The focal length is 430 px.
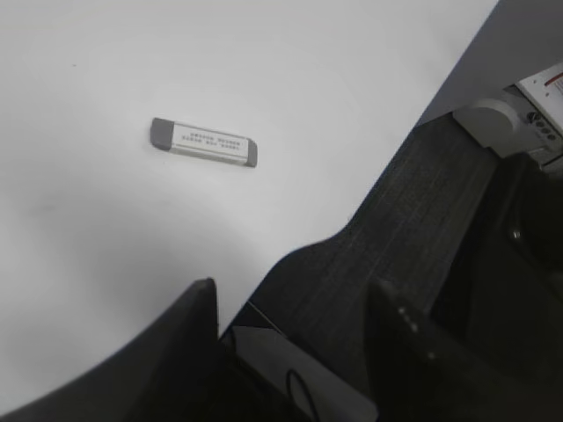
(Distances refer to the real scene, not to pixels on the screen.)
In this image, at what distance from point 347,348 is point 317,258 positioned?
0.770 feet

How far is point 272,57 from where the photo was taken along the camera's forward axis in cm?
28.9

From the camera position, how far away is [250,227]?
0.26 metres

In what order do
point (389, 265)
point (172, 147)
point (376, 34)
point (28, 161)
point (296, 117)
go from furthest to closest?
point (389, 265)
point (376, 34)
point (296, 117)
point (172, 147)
point (28, 161)

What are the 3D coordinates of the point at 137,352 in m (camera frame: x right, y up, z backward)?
(-0.027, -0.029, -0.082)

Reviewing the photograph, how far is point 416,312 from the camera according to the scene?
0.10m

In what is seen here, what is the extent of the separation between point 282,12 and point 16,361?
256 millimetres

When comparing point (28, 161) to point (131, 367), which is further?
point (28, 161)

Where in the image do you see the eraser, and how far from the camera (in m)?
(204,142), 0.245 m

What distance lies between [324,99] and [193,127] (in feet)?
0.34

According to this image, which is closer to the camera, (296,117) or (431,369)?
(431,369)

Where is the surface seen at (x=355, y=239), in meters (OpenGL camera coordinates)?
(0.199, -0.118, -1.154)

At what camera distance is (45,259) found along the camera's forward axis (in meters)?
0.20

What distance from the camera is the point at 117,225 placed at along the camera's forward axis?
0.731 feet

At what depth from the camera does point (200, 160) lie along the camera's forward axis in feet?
0.82

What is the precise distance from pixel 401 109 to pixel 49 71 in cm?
23.8

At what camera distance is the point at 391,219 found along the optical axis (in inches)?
47.99

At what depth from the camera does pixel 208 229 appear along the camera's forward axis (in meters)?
0.24
